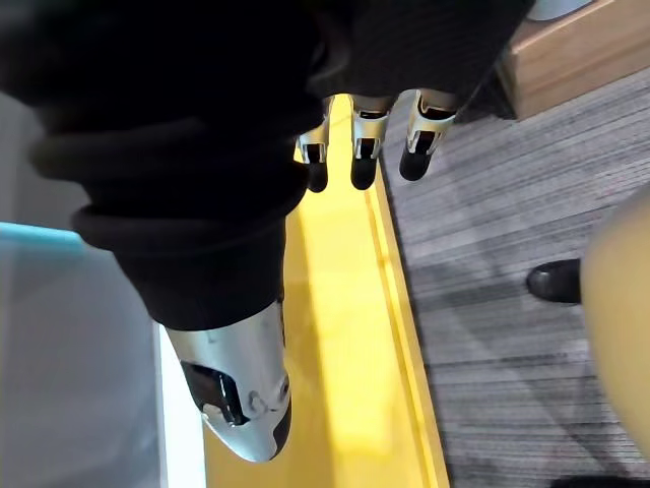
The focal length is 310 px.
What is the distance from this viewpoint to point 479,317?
22.51 inches

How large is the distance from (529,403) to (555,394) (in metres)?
0.040

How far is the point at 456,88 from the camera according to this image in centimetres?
7.0

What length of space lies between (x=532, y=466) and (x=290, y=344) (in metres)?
0.443

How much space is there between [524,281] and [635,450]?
28.5cm

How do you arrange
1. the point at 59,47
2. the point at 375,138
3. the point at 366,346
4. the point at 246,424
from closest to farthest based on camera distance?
the point at 59,47, the point at 246,424, the point at 375,138, the point at 366,346

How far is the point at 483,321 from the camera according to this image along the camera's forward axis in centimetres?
56.7

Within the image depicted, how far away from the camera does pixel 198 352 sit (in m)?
0.062

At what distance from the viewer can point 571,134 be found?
52.9cm

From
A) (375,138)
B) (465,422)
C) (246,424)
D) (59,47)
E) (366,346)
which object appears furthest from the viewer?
(465,422)

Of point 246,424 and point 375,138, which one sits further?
point 375,138

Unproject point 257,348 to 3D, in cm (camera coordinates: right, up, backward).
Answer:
(-1.3, -2.0, -6.5)

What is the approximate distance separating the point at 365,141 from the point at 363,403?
1.328ft

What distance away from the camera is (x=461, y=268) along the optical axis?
1.961 ft

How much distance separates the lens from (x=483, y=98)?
61.2 cm

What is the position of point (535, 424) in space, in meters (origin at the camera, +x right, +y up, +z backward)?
(0.362, -0.279, -0.509)

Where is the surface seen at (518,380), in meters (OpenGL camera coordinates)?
(0.345, -0.214, -0.529)

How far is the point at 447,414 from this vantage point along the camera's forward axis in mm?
580

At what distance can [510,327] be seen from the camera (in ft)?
1.788

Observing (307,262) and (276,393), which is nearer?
(276,393)

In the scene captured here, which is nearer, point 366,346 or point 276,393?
point 276,393

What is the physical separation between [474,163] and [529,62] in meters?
0.208

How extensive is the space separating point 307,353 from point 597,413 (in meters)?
0.458
